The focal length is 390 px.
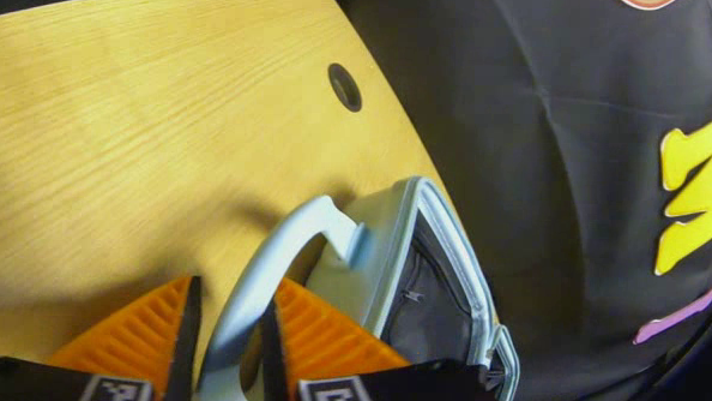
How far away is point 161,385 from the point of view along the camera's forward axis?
0.245 ft

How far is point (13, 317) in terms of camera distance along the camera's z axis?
0.08m

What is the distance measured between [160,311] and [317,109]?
0.20m

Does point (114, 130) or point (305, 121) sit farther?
point (305, 121)

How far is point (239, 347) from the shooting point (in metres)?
0.12

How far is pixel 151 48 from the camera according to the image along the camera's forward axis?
148mm

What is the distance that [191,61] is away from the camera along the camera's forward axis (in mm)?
169

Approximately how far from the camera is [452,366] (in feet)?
0.29

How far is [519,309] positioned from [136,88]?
2.439 ft

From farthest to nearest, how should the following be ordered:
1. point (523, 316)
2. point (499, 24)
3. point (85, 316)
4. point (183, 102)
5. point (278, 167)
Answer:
point (523, 316) → point (499, 24) → point (278, 167) → point (183, 102) → point (85, 316)

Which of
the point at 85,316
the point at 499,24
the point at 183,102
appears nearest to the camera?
the point at 85,316

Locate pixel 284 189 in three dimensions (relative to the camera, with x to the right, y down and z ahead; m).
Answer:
(-0.041, -0.007, 0.218)

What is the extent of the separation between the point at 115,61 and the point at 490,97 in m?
0.41

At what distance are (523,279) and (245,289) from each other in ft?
1.99

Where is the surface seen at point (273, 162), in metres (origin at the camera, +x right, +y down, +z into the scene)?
(-0.047, -0.024, 0.213)

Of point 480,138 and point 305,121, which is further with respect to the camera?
point 480,138

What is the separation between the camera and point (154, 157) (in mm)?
142

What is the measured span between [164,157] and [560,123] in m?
0.45

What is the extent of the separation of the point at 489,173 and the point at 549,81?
158 millimetres

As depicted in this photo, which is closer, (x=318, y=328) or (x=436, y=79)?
(x=318, y=328)

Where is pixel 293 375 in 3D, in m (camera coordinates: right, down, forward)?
(-0.012, 0.053, 0.091)

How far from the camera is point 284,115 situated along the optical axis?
0.23m

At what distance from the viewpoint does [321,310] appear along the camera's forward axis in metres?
0.13
